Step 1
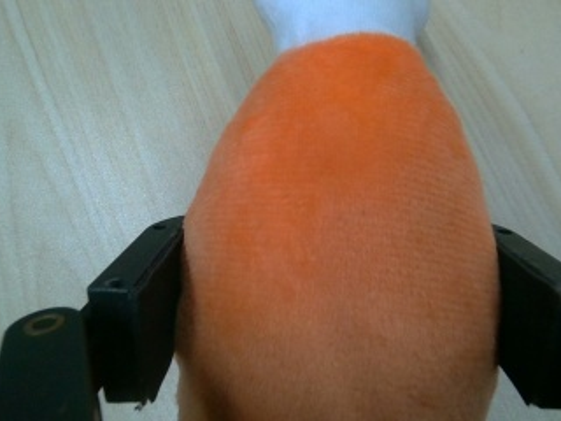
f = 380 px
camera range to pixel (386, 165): 6.9 centimeters
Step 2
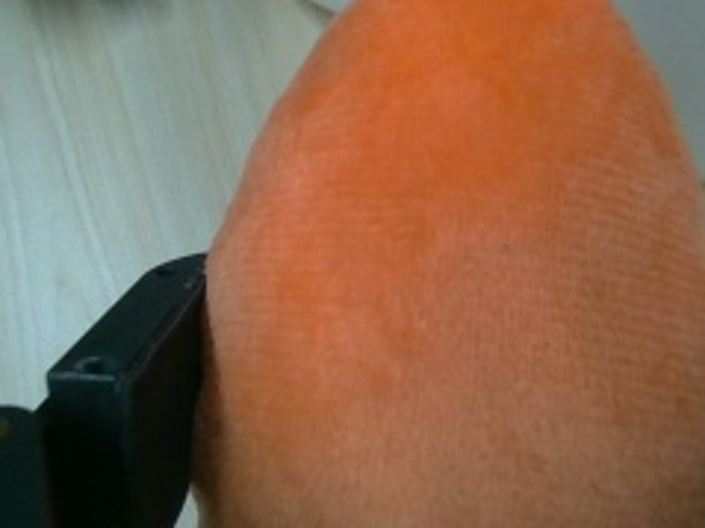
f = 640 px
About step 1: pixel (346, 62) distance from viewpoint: 7.5 centimeters
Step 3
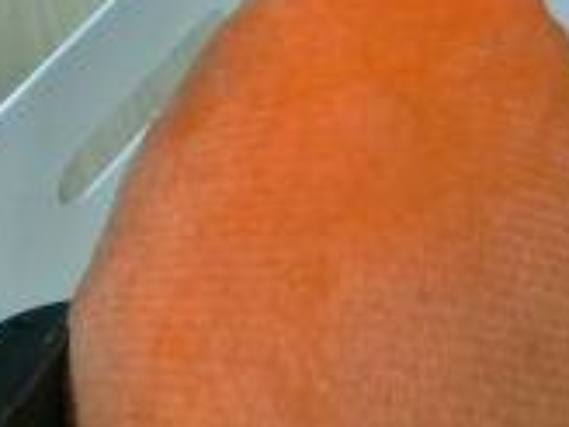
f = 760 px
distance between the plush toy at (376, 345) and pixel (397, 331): 0.2 centimeters
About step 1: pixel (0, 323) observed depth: 11.8 centimeters
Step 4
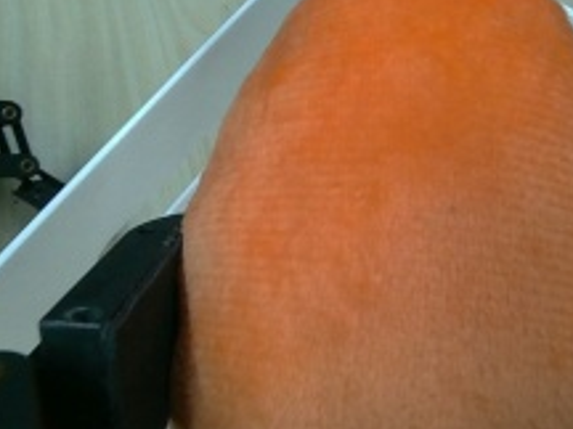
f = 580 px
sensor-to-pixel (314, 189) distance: 7.0 centimeters
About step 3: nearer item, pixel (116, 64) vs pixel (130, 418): pixel (130, 418)
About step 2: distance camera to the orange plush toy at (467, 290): 6.7 centimeters
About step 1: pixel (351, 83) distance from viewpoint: 7.3 centimeters
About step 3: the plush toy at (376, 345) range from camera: 6.6 centimeters
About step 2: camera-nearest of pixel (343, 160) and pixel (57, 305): pixel (343, 160)
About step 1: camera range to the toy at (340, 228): 6.7 centimeters
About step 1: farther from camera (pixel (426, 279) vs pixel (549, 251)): pixel (549, 251)
